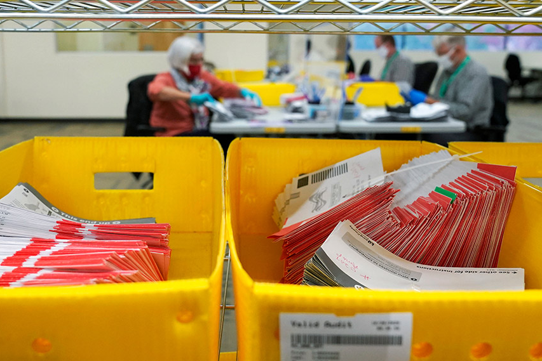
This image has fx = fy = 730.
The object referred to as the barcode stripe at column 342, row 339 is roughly 84 mm long.
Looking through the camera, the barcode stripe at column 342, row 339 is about 545 mm away.
